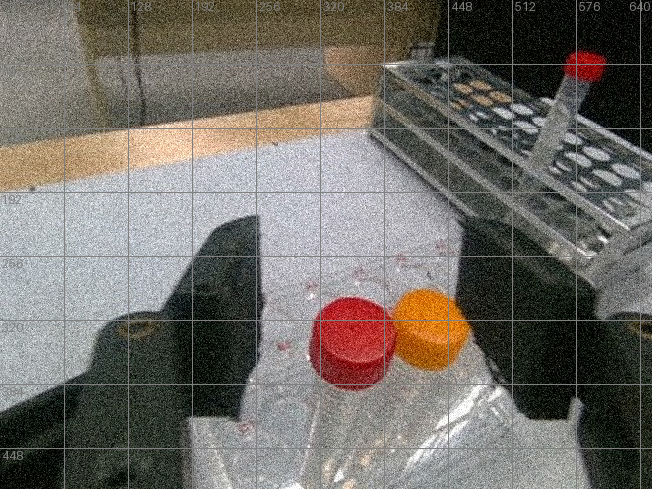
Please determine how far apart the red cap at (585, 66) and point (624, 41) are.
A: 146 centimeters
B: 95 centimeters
B
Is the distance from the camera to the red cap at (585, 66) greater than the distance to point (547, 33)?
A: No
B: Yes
A
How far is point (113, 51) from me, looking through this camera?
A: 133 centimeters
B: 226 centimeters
A
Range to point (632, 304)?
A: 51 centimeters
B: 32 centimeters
B
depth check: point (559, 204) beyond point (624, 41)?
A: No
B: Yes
A
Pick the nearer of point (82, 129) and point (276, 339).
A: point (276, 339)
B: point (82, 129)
A
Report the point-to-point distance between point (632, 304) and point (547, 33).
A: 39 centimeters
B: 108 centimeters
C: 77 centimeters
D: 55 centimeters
B
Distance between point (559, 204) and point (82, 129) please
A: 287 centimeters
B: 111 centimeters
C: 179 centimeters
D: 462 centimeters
C
